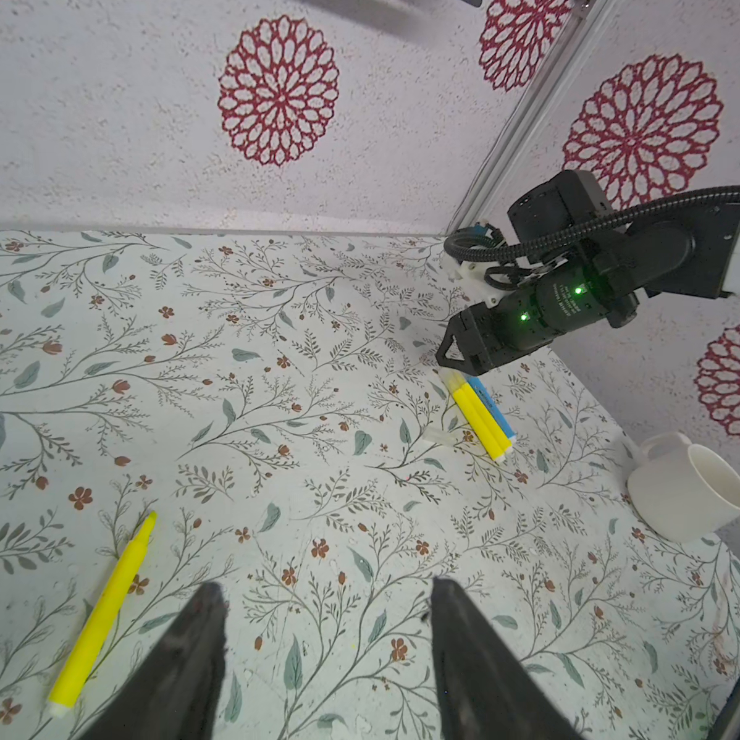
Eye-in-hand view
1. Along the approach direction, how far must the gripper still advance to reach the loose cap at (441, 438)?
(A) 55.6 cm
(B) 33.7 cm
B
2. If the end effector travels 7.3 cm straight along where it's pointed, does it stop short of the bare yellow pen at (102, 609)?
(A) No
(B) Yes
B
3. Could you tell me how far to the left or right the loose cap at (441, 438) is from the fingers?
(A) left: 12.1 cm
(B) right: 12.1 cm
B
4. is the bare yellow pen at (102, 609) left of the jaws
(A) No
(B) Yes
B
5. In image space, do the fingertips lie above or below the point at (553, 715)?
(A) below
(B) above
B
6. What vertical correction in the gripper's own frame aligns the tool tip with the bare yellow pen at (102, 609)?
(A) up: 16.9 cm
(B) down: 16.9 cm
B
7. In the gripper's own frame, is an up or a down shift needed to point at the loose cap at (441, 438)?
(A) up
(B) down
B
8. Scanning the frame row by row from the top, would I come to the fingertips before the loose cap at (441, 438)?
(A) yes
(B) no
B
